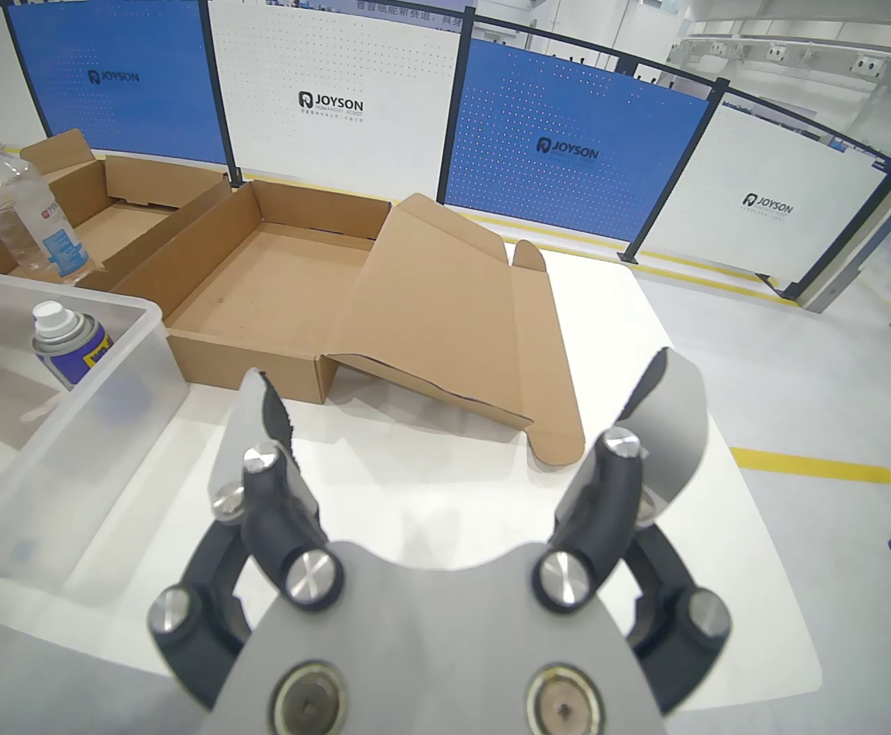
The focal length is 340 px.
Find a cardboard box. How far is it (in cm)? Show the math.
Location: (289, 282)
Edge pixels: (157, 253), (563, 347)
Span in the image = √((563 − 157)² + (347 − 253)²) = 417 px
Physical span ≈ 48.1 cm
Distance = focal length × physical span / span in the image = 340 × 48.1 / 417 = 39.2 cm
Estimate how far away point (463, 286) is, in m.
0.430
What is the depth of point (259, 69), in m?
1.894
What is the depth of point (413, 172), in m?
2.266
